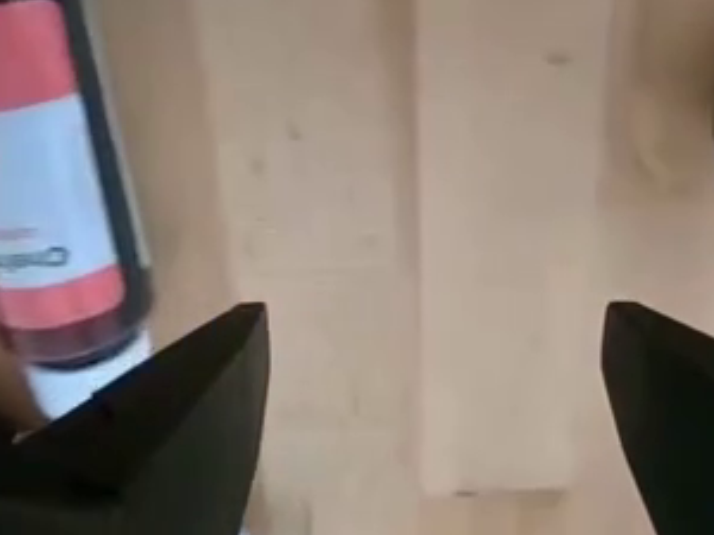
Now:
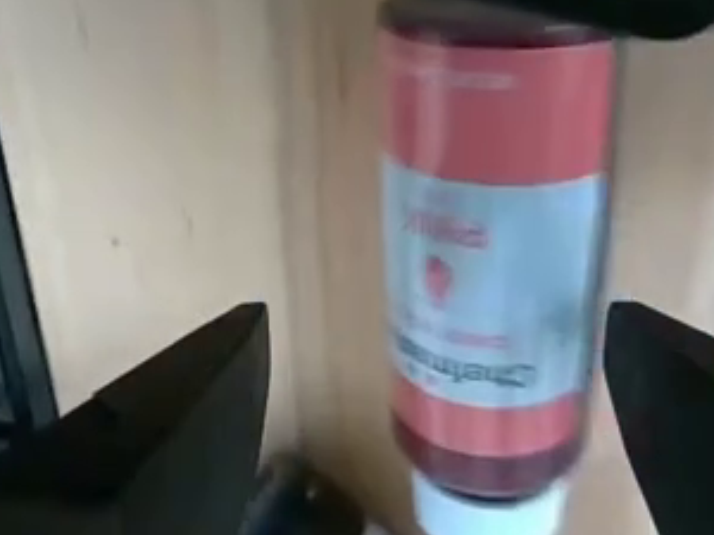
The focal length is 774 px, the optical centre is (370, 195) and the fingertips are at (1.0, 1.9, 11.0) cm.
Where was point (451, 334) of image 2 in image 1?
out of view
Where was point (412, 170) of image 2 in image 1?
out of view
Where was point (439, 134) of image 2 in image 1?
out of view
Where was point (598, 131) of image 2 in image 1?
[61, 63]
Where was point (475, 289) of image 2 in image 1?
out of view
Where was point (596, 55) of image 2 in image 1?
[34, 7]
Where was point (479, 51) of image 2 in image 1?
out of view
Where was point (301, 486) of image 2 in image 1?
out of view
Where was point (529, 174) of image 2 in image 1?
[13, 100]
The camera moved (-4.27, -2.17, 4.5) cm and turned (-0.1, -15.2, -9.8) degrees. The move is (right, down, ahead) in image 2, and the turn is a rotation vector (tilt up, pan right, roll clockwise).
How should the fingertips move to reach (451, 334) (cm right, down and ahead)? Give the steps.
Same point in image 1: out of view, so can't triangulate
Depth ≈ 11.3 cm
Right of the camera = (x - centre x) · depth / focal length = (451 - 370) · 11.3 / 774 = 1.2 cm
Down from the camera = (y - centre y) · depth / focal length = (334 - 195) · 11.3 / 774 = 2.0 cm
Offset = (right, down, depth) - fingertips = (1.2, 2.0, 11.3) - (1.0, 1.9, 11.0) = (0.2, 0.1, 0.3) cm
Between the fingers? yes
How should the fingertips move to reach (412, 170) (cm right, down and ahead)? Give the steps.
Same point in image 1: out of view, so can't triangulate
Depth ≈ 10.7 cm
Right of the camera = (x - centre x) · depth / focal length = (412 - 370) · 10.7 / 774 = 0.6 cm
Down from the camera = (y - centre y) · depth / focal length = (170 - 195) · 10.7 / 774 = -0.3 cm
Offset = (right, down, depth) - fingertips = (0.6, -0.3, 10.7) - (1.0, 1.9, 11.0) = (-0.4, -2.2, -0.3) cm
Between the fingers? no
